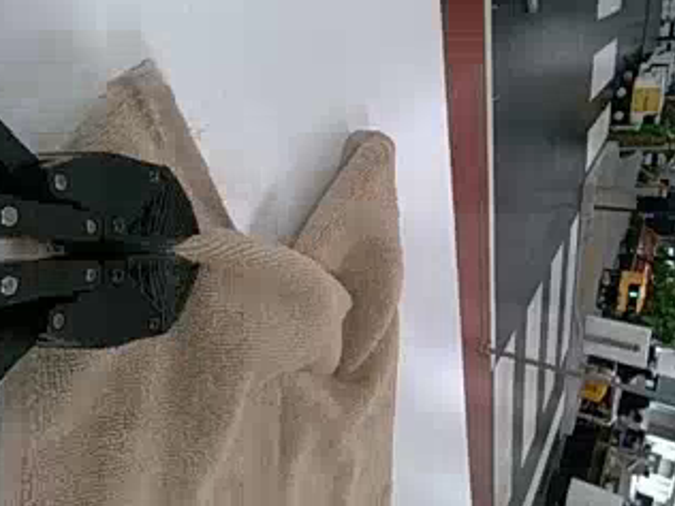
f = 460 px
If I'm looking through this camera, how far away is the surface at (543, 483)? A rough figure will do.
I'd estimate 6464 millimetres.

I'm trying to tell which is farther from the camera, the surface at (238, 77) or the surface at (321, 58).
It would be the surface at (321, 58).

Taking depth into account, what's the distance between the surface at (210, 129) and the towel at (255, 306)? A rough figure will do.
Looks like 99 millimetres.

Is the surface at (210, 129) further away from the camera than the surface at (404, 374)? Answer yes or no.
No.

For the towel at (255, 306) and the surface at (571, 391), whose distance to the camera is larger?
The surface at (571, 391) sits farther back.

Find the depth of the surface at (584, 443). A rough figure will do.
About 7481 millimetres from the camera.

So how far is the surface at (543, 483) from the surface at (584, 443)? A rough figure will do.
Around 1540 millimetres.

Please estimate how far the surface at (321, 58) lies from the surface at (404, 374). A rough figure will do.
It comes to 305 millimetres.

